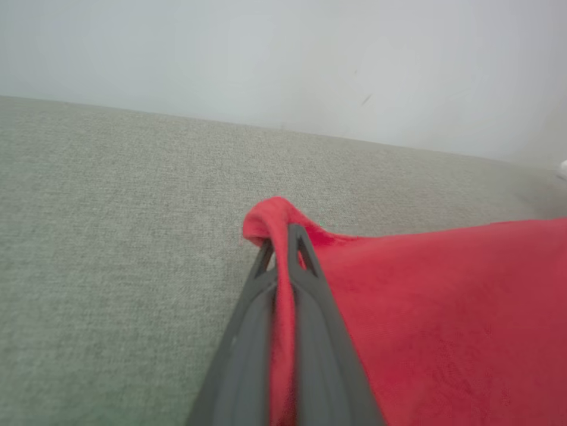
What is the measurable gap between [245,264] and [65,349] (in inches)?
3.01

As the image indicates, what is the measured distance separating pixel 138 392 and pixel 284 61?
1.332ft

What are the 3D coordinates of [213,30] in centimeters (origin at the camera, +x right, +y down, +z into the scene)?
(-8.7, -22.5, 35.9)

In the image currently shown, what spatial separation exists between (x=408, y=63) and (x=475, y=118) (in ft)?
0.581

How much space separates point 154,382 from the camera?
0.308ft

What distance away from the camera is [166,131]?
233mm

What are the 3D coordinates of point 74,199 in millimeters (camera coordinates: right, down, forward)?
(-109, -7, 146)

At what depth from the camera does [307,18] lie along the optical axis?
369mm

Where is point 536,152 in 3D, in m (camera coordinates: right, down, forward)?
(0.509, -0.123, 0.568)

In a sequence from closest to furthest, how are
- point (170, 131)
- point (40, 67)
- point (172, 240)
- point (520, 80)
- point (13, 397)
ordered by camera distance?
point (13, 397), point (172, 240), point (170, 131), point (40, 67), point (520, 80)

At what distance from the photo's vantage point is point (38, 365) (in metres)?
0.089

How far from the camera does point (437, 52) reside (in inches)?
16.62

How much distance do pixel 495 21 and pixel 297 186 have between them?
439 mm

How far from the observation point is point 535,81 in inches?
18.69

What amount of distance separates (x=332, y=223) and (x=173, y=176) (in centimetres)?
10.4

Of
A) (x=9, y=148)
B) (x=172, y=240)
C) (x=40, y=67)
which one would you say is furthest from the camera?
(x=40, y=67)

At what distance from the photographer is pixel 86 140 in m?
0.192

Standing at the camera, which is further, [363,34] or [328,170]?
[363,34]

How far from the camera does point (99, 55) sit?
0.351 metres

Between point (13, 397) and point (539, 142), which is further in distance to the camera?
point (539, 142)

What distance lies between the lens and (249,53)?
0.382 metres

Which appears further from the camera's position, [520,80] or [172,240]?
[520,80]

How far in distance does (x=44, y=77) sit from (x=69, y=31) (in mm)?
69
